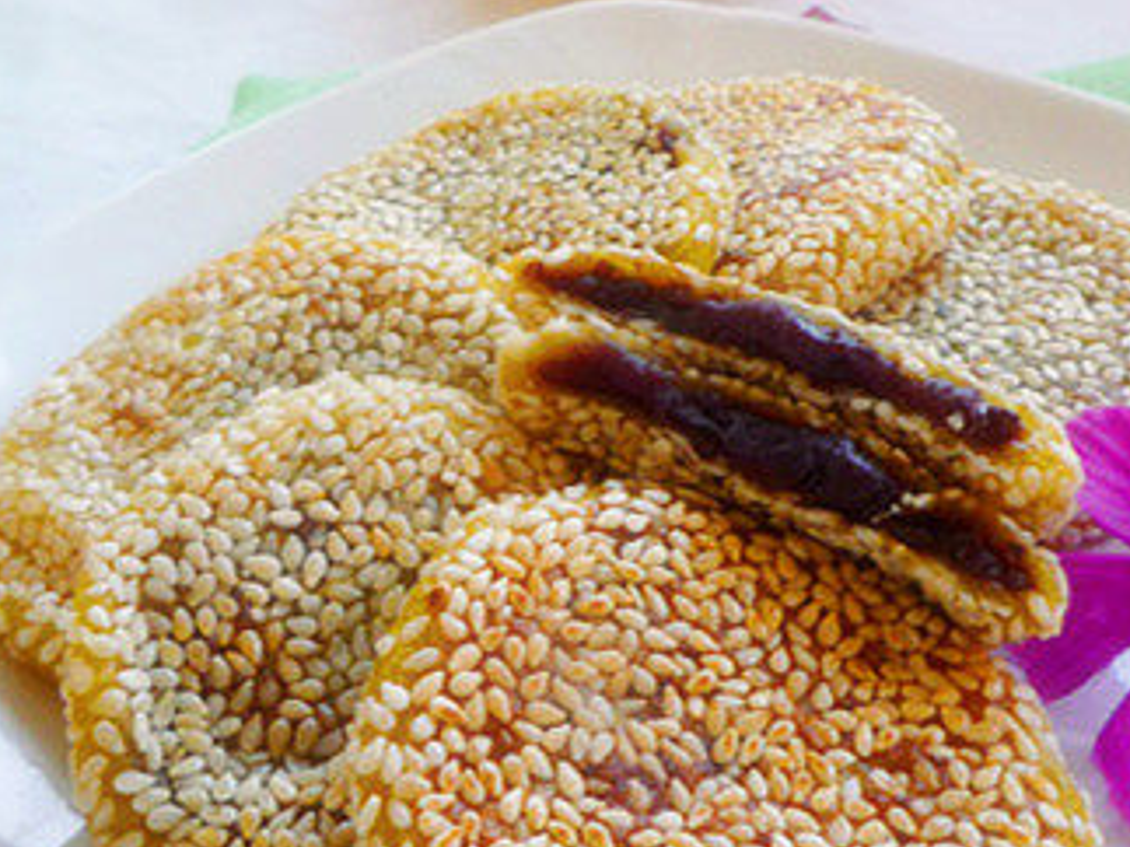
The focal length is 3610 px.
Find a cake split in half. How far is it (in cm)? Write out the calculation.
Pixel: (799, 425)
Opposite edges: (512, 299), (1051, 537)
Apparent size = sqrt((1051 - 512)^2 + (537 - 299)^2) = 589 px
Physical size ≈ 6.1 cm
Distance from the camera = focal length * physical size / apparent size = 3610 * 6.1 / 589 = 37.4 cm
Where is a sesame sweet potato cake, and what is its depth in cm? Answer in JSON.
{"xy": [701, 827], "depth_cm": 35.3}
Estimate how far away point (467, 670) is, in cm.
35.5
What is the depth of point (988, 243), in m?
0.43
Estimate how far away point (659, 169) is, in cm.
42.7
